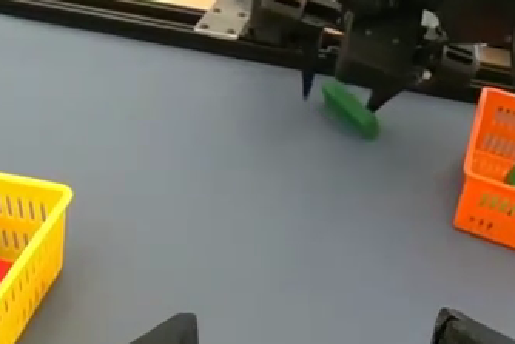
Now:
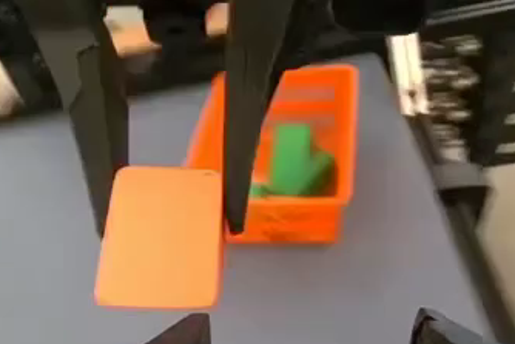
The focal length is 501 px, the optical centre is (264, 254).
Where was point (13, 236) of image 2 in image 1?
[250, 156]
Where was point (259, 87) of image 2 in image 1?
moved
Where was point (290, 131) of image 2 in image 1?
out of view
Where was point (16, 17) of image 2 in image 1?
moved
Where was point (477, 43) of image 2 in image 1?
out of view
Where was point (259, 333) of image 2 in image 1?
[506, 320]
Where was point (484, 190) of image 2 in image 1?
out of view
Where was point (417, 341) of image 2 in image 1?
on the gripper
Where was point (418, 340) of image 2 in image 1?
on the gripper
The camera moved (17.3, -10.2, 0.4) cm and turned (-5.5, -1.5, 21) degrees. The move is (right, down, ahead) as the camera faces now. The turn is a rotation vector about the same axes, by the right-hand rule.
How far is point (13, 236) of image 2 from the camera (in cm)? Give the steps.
Match in image 1: (250, 156)
Lens distortion: small
With the camera's turn undone = (250, 156) rotated by (5.5, 1.5, -21) degrees = (219, 116)
Parallax in x = 219 - 13 = 206 px
Pixels from centre = 219 - 264 = -45 px
Depth = (focal length * move right - pixels from centre * move ahead) / parallax = (501 * 17.3 - (-45) * 0.4) / 206 = (8667.3 - (-18)) / 206 = 8685.3 / 206 = 42.2 cm
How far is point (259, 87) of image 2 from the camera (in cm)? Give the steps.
Match in image 1: it moved, so can't triangulate
Depth by eye: about 13.9 cm
